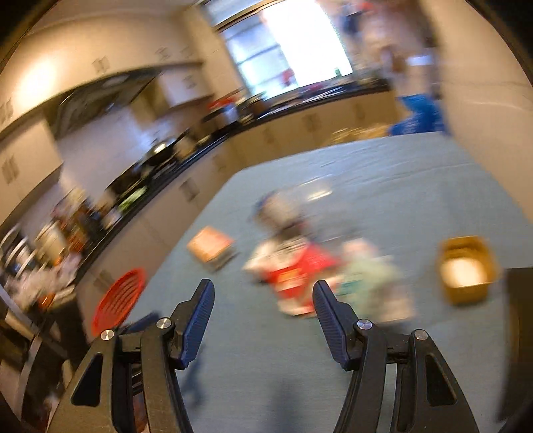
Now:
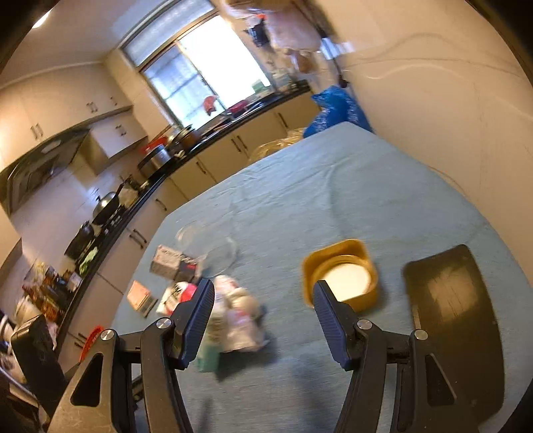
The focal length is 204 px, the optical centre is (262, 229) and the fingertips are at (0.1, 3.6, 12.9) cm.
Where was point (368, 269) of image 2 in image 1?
[485, 265]
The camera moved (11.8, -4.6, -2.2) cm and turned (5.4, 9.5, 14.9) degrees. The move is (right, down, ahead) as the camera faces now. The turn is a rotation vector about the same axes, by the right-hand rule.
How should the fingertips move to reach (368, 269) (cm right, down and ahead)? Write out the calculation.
Match in image 1: (485, 265)
Lens distortion: too large to triangulate
Depth ~ 16.9 cm
Right of the camera ~ 9.9 cm
Down from the camera ~ 3.7 cm
From the fingertips = (right, down, depth) - fingertips = (9.9, 3.7, 16.9) - (0.1, 3.6, 12.9) = (9.8, 0.1, 4.0) cm
Between the fingers? no
